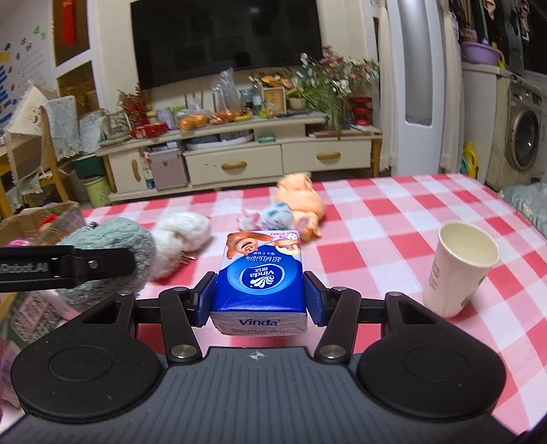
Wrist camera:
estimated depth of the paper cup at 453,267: 0.156 m
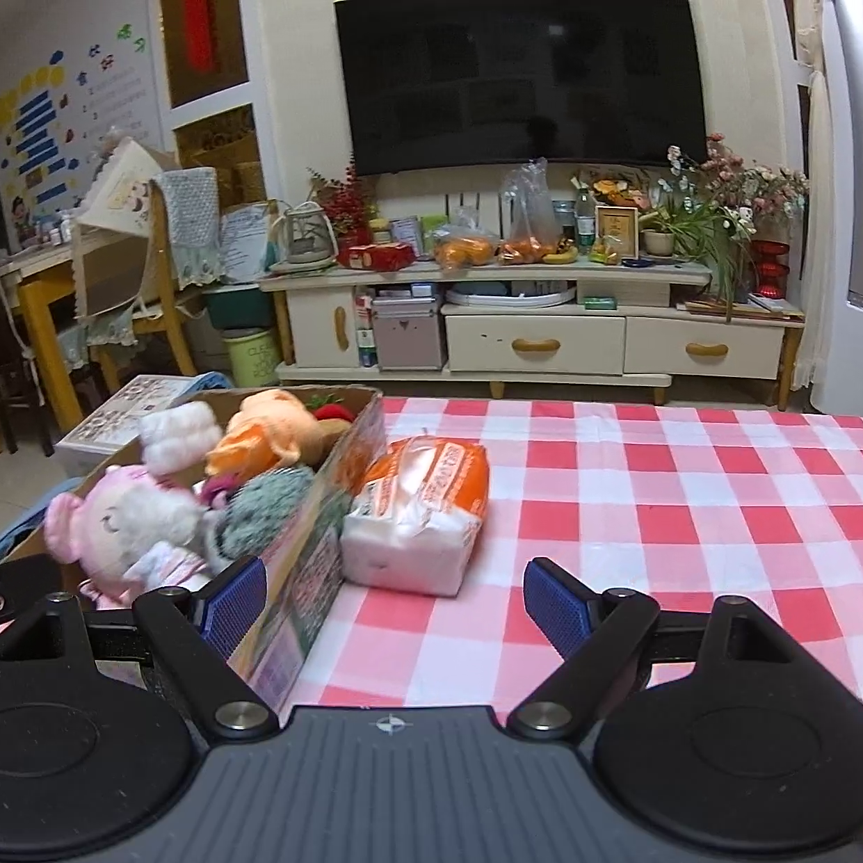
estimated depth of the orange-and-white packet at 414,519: 0.328 m
